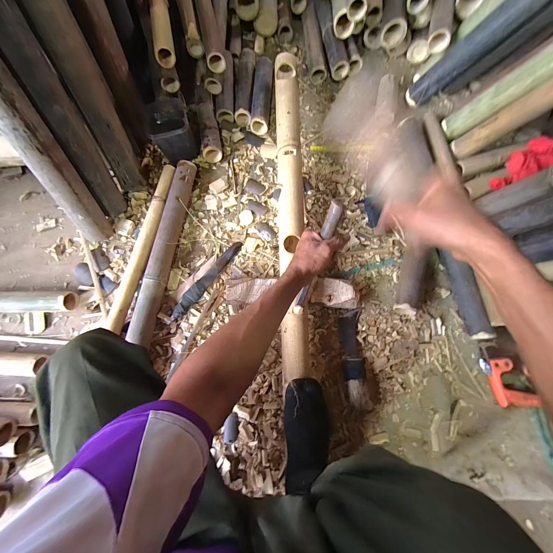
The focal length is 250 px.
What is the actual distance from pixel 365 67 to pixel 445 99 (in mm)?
279

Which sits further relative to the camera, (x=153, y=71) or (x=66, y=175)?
(x=153, y=71)

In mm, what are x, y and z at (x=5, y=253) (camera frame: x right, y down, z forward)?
(-755, -64, 690)

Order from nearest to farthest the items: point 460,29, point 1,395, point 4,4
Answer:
point 4,4 < point 1,395 < point 460,29

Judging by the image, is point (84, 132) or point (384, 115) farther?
point (384, 115)

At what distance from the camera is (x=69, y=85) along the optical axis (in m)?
0.515

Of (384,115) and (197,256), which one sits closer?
(197,256)

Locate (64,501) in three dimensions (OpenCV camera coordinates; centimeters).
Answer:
(-13.5, 14.3, 15.7)

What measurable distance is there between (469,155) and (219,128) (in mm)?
744

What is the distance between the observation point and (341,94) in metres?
0.817

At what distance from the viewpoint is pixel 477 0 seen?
663 millimetres

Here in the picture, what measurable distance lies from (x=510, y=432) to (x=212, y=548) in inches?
26.46

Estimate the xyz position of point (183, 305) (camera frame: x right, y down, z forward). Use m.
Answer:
(-0.239, 0.074, 0.635)

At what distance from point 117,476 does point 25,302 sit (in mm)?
678

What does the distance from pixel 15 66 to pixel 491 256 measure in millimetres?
792

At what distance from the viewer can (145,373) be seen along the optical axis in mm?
423

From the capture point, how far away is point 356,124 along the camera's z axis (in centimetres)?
79.9

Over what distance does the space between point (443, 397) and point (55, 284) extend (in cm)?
104.7

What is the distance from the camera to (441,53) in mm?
702

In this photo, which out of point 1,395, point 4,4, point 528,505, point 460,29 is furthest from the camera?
point 460,29

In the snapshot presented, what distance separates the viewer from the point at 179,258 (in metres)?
0.692

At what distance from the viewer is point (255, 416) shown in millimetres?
587

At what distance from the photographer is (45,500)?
0.518ft
